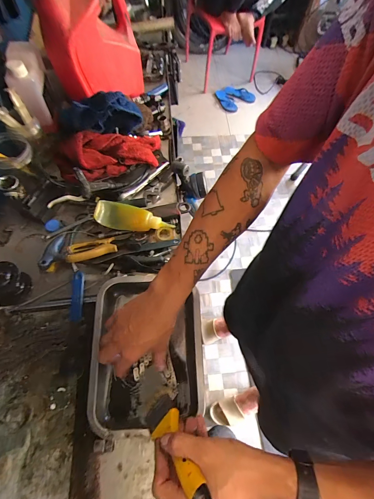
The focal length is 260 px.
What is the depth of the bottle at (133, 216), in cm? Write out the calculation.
Edge pixels: (95, 207), (174, 227)
Real size ≈ 18.3 cm
Apparent size = √((174 − 95)² + (227 − 207)²) = 81 px
Depth = focal length × real size ÷ apparent size = 260 × 18.3 ÷ 81 = 58.7 cm
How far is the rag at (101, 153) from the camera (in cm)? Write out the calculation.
Edge pixels: (54, 157), (160, 149)
Real size ≈ 25.5 cm
Apparent size = √((160 − 54)² + (157 − 149)²) = 106 px
Depth = focal length × real size ÷ apparent size = 260 × 25.5 ÷ 106 = 62.5 cm
